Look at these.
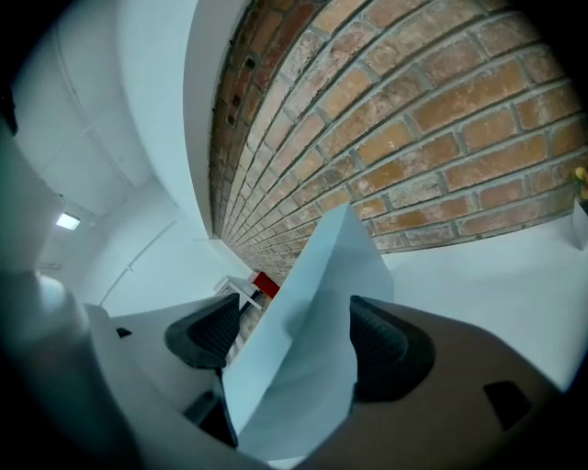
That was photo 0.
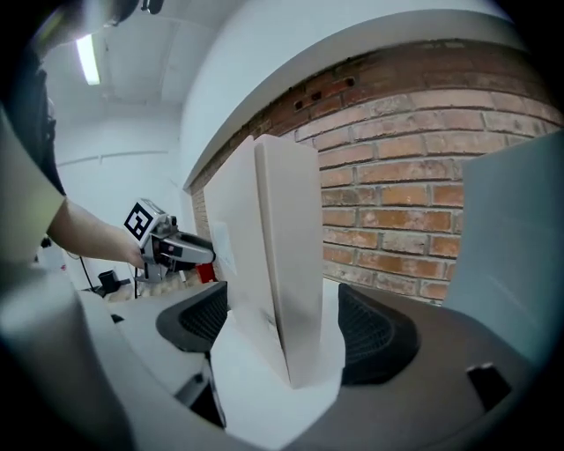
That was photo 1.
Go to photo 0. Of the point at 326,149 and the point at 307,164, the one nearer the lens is the point at 326,149.
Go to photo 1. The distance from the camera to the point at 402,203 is 25.4 centimeters.
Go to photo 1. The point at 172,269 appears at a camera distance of 23.9 centimeters.
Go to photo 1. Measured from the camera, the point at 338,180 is 36.1 centimeters away.
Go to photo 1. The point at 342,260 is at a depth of 38.9 centimeters.
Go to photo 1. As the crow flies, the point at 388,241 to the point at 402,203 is 10.1 centimeters.
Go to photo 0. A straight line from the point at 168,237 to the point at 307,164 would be 275.8 centimeters long.
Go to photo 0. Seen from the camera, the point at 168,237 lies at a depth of 193.8 centimeters.
